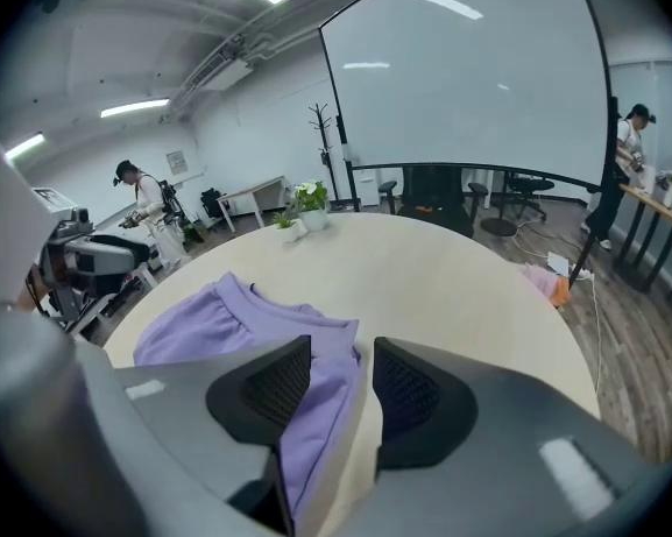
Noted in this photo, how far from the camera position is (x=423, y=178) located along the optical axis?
3.650 feet

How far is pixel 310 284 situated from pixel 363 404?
0.697 ft

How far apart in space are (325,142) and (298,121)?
0.66m

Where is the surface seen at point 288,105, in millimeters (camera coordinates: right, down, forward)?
(-848, -2723, 2222)

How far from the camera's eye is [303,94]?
2049 millimetres

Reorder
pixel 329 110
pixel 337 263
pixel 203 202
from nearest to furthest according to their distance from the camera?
pixel 337 263 < pixel 329 110 < pixel 203 202

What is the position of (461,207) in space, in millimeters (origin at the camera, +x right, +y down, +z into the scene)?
(906, -423, 1050)

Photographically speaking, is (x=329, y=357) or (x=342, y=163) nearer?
(x=329, y=357)

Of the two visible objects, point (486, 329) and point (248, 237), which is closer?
point (486, 329)

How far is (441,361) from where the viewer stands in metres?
0.06

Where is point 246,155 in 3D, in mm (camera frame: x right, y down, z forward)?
(-1930, -2341, 3078)

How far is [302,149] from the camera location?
103.90 inches

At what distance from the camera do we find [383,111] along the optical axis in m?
0.61

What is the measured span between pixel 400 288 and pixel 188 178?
5435 mm

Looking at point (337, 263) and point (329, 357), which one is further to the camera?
point (337, 263)

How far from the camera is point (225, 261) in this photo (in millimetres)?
493

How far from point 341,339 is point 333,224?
1.301ft

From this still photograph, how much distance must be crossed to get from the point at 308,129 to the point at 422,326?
128.27 inches

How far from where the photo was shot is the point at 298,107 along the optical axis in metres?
2.20

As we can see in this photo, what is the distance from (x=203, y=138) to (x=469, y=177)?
5.70 m

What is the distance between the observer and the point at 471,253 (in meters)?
0.28

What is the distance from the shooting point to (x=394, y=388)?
79 millimetres

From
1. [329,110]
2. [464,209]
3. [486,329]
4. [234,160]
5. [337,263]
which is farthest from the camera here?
[234,160]
